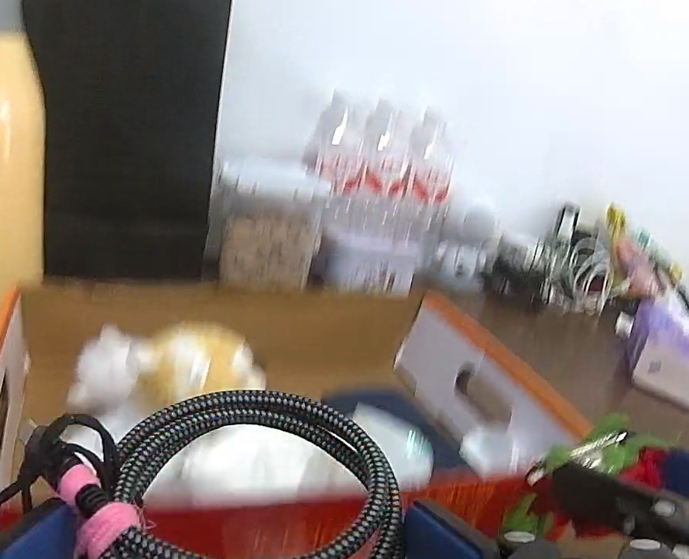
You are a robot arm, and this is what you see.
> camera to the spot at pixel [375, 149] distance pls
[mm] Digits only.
732
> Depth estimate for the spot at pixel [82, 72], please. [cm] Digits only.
51.9
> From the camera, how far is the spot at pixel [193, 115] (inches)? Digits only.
22.1
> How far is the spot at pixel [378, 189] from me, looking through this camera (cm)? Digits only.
72.5
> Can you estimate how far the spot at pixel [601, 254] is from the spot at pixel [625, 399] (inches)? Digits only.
13.4
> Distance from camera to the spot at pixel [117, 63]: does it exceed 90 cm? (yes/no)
no
